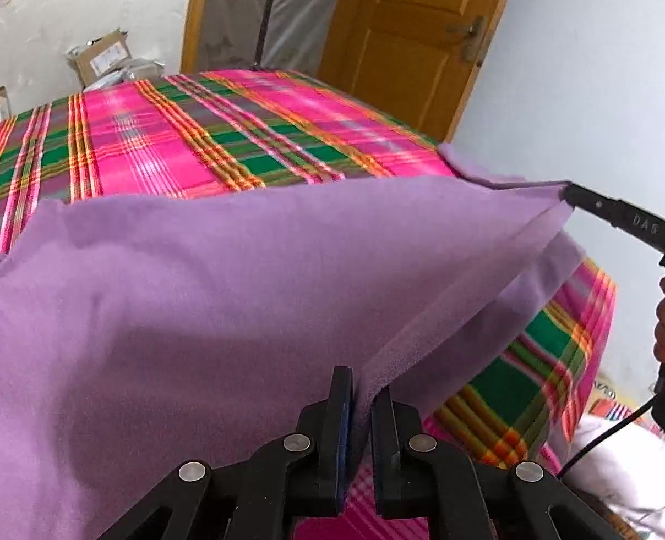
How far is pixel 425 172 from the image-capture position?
36.4cm

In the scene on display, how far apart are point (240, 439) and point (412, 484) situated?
0.081 meters

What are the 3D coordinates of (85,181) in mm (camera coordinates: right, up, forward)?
(-226, 82, 241)

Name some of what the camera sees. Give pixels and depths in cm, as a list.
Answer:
- pink plaid cover (190, 141): 31.9 cm
- purple garment (190, 306): 15.8 cm

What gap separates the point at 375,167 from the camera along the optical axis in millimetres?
343

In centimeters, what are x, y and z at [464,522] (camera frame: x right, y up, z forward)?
(2.3, -4.6, 4.6)

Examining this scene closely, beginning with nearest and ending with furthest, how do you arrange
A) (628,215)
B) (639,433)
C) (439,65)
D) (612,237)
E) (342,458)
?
(342,458) < (628,215) < (639,433) < (612,237) < (439,65)

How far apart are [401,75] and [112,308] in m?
1.418

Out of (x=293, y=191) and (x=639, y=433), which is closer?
(x=293, y=191)

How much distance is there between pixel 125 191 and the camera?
0.785 feet

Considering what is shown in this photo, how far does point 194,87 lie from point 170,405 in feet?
1.760

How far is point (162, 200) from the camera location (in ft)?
0.658

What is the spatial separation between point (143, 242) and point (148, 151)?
0.173m

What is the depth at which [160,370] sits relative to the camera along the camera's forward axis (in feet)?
0.429

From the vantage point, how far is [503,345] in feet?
0.610

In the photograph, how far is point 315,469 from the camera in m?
0.069

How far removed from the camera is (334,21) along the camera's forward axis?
1514mm

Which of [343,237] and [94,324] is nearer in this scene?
[94,324]
